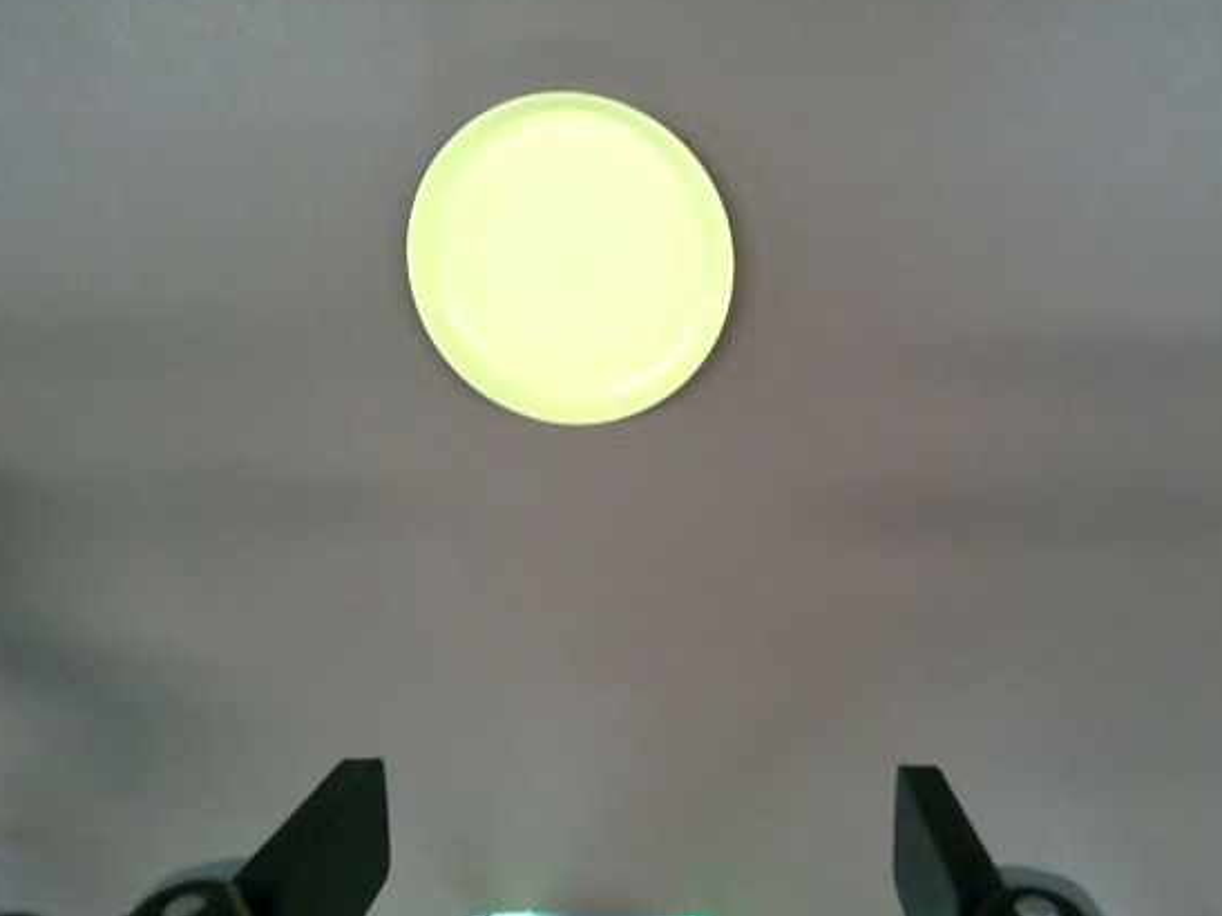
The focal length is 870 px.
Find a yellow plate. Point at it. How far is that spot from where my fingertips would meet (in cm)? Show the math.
Where the fingertips would meet: pixel (650, 787), depth: about 16.4 cm
Yellow plate: pixel (575, 260), depth: about 50.2 cm
Forward = object depth - fingertip depth = 50.2 - 16.4 = 33.8 cm
Right of the fingertips: about -6.6 cm
Down from the fingertips: about -18.3 cm
Total distance = sqrt(forward^2 + right^2 + down^2) = sqrt(33.8^2 + (-6.6)^2 + (-18.3)^2) = 39.0 cm
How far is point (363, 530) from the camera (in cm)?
56.6
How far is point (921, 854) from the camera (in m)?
0.13
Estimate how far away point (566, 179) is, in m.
0.48
